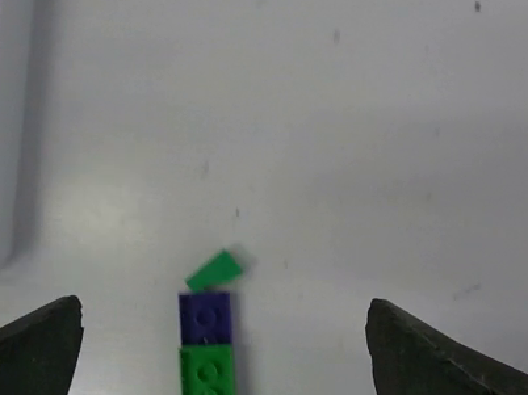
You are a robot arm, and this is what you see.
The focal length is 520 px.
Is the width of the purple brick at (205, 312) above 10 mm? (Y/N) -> Y
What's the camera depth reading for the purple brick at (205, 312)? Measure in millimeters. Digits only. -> 317
